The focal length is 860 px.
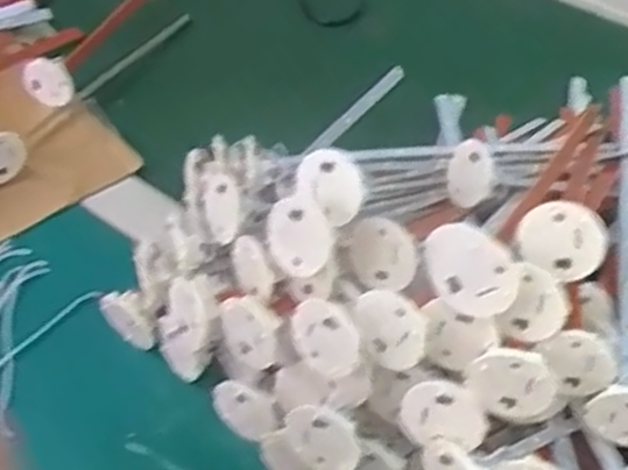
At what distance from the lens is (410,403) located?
0.405m

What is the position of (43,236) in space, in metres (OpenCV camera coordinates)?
(-0.182, 0.001, 0.573)

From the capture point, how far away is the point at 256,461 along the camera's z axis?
1.514 ft

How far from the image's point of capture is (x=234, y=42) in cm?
74.0

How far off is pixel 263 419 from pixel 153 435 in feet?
0.213

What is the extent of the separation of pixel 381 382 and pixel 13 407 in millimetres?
213

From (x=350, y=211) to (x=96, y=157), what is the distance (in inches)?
9.95

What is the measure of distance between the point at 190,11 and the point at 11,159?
0.234 meters

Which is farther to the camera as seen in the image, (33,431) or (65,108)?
(65,108)

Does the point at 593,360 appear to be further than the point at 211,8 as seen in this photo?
No

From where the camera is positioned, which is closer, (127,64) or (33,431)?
(33,431)

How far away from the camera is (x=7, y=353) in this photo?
0.510 metres

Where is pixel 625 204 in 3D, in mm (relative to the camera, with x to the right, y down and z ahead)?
(184, -18, 509)

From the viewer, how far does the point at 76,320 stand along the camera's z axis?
1.712 feet

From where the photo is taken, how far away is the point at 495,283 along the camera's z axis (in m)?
0.379

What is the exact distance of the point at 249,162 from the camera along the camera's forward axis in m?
0.524

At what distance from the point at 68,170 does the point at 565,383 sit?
0.364 metres

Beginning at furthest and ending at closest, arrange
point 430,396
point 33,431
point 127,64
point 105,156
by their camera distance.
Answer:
point 127,64, point 105,156, point 33,431, point 430,396

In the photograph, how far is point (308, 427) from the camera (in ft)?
1.336

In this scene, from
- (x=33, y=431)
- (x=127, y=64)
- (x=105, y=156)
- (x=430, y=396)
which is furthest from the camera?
(x=127, y=64)

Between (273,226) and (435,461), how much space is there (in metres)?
0.134

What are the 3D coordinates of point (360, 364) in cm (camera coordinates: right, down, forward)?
(2.2, 6.0, 40.2)

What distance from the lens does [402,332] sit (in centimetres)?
39.5
